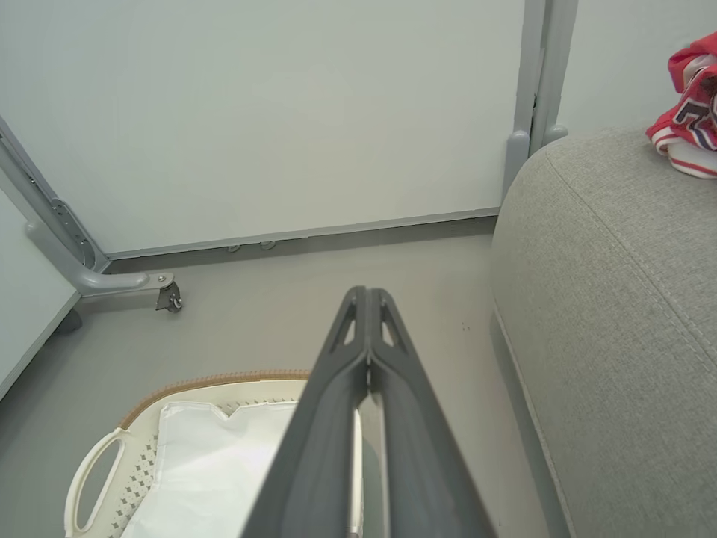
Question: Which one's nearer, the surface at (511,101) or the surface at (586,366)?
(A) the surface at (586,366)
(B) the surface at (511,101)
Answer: A

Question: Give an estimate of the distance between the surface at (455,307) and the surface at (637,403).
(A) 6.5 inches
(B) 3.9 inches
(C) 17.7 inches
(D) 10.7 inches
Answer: C

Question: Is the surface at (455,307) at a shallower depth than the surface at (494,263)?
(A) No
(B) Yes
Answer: A

